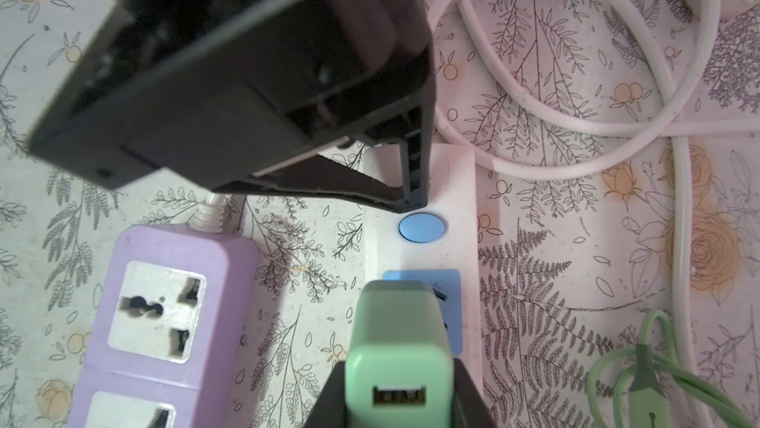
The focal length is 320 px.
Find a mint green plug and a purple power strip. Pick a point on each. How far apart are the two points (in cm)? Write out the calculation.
Mint green plug: at (399, 361), depth: about 7.4 cm
Purple power strip: at (190, 387), depth: about 13.3 cm
Offset across the image: about 9.3 cm
Depth offset = 13.3 - 7.4 = 5.9 cm
Distance = sqrt(offset across the image^2 + depth offset^2) = sqrt(9.3^2 + 5.9^2) = 11.0 cm
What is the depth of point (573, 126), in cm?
17.2
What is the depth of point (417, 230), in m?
0.151
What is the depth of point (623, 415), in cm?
16.7
